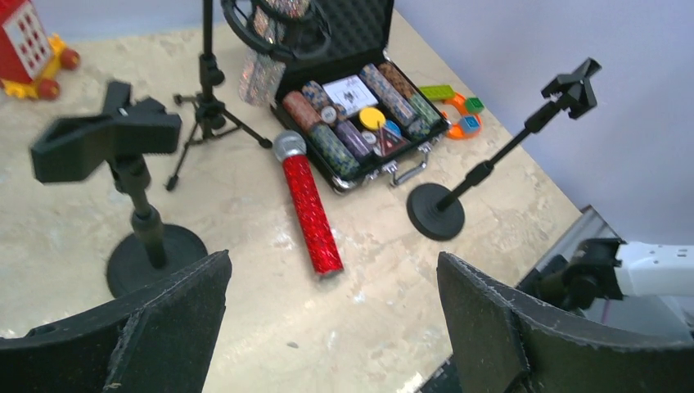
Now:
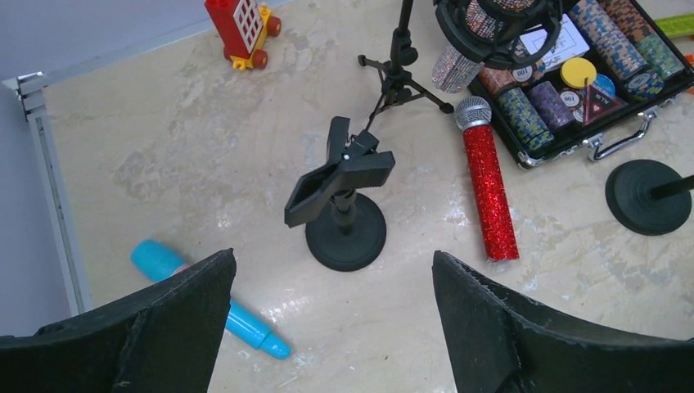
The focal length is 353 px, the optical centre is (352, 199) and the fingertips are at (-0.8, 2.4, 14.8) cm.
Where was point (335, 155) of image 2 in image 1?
[109, 109]
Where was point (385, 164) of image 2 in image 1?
[170, 122]
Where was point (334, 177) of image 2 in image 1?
[104, 126]
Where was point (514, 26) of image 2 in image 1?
[294, 32]
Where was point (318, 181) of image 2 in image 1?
[81, 123]
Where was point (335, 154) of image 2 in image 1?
[109, 108]
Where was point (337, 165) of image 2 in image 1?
[110, 117]
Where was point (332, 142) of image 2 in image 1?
[107, 99]
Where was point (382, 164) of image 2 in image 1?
[166, 121]
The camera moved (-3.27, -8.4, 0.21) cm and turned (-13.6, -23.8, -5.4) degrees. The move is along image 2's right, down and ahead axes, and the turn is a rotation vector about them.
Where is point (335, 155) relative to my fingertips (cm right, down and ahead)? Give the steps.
In image 1: (109, 109)
Lens distortion: small
Without the rotation = (109, 109) rotated by (13.6, 23.8, 5.4) degrees = (285, 21)
Disparity in y = 21 − 155 = -134 px
Pixels from centre = 21 − 199 = -178 px
Depth = (focal length × move down − pixels from centre × move ahead) ÷ disparity = (353 × (-8.4) − (-178) × 0.21) ÷ (-134) = (-2965.2 − (-37.38)) ÷ (-134) = -2927.82 ÷ (-134) = 21.8 cm
Right of the camera = (x − centre x) × depth ÷ focal length = (335 − 352) × 21.8 ÷ 353 = -1.0 cm
Down from the camera = (y − centre y) × depth ÷ focal length = (155 − 199) × 21.8 ÷ 353 = -2.7 cm
From the fingertips = (right, down, depth) − fingertips = (-1.0, -2.7, 21.8) − (-0.8, 2.4, 14.8) = (-0.2, -5.1, 7.0) cm
Is that point where the fingertips would close? no
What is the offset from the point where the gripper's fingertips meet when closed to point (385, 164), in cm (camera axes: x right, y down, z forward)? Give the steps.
In image 1: (170, 122)
Lens distortion: small
Without the rotation = (170, 122) rotated by (13.6, 23.8, 5.4) degrees = (335, 31)
Disparity in y = 31 − 164 = -133 px
Pixels from centre = 31 − 199 = -168 px
Depth = (focal length × move down − pixels from centre × move ahead) ÷ disparity = (353 × (-8.4) − (-168) × 0.21) ÷ (-133) = (-2965.2 − (-35.28)) ÷ (-133) = -2929.92 ÷ (-133) = 22.0 cm
Right of the camera = (x − centre x) × depth ÷ focal length = (385 − 352) × 22.0 ÷ 353 = 2.1 cm
Down from the camera = (y − centre y) × depth ÷ focal length = (164 − 199) × 22.0 ÷ 353 = -2.2 cm
From the fingertips = (right, down, depth) − fingertips = (2.1, -2.2, 22.0) − (-0.8, 2.4, 14.8) = (2.9, -4.6, 7.2) cm
Is that point where the fingertips would close? no
